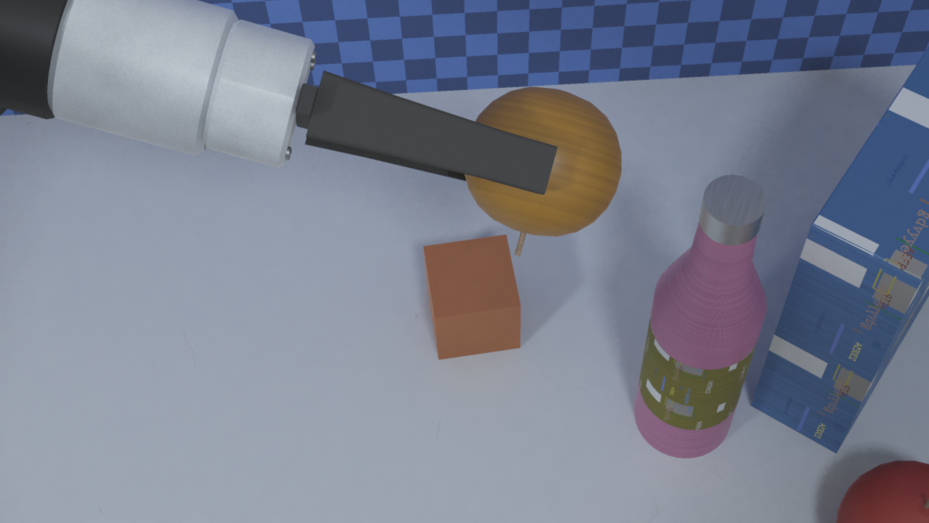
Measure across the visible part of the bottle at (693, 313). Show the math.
Physical size ≈ 5.8 cm
Edge pixels: (652, 305), (761, 327)
Apparent size = sqrt((761 - 652)^2 + (327 - 305)^2) = 111 px
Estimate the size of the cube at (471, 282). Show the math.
Physical size ≈ 7.4 cm
Edge pixels: (465, 240), (482, 353)
Apparent size = sqrt((482 - 465)^2 + (353 - 240)^2) = 114 px
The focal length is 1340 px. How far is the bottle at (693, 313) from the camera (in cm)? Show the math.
Depth = focal length * physical size / apparent size = 1340 * 5.8 / 111 = 70.0 cm
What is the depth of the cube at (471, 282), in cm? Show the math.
Depth = focal length * physical size / apparent size = 1340 * 7.4 / 114 = 87.0 cm
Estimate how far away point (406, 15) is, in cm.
91.6
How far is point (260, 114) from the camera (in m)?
0.514
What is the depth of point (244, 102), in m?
0.512
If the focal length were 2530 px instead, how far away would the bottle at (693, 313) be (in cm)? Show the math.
Depth = focal length * physical size / apparent size = 2530 * 5.8 / 111 = 132.2 cm
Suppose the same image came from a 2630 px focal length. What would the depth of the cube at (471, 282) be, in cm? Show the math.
Depth = focal length * physical size / apparent size = 2630 * 7.4 / 114 = 170.7 cm
